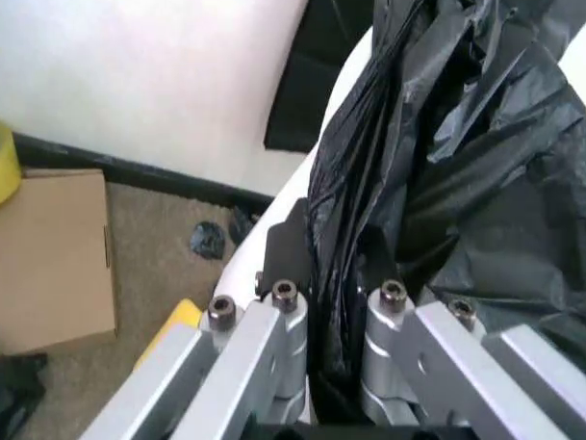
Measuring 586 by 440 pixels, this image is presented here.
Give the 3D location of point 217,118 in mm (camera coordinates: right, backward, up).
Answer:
(-103, -427, 104)

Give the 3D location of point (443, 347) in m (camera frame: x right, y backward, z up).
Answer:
(0.031, -0.064, -0.020)

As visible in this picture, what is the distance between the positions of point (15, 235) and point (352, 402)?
480mm

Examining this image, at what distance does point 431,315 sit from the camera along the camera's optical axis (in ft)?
0.238

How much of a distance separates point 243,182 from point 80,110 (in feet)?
0.808

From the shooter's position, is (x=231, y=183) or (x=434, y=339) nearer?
(x=434, y=339)

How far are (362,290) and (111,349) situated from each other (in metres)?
0.475

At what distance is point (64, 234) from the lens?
422mm

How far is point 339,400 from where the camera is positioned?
0.102 metres

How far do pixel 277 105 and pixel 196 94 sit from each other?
0.106 meters

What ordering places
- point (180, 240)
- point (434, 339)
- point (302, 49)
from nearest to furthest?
point (434, 339), point (302, 49), point (180, 240)

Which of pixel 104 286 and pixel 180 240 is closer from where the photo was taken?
pixel 104 286

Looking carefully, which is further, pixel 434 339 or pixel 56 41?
pixel 56 41

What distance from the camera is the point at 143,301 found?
19.20 inches

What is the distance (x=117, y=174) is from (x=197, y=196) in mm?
130

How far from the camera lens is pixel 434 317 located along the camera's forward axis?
0.236ft

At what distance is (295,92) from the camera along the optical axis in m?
0.363

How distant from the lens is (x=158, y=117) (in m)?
0.420

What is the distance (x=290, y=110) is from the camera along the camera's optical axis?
1.245 feet

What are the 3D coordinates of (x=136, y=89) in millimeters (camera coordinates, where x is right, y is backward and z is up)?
(-193, -381, 121)

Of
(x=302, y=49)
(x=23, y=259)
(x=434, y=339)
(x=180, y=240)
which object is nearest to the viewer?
(x=434, y=339)

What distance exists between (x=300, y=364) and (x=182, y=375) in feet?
0.110

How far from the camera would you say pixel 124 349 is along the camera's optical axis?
1.499ft
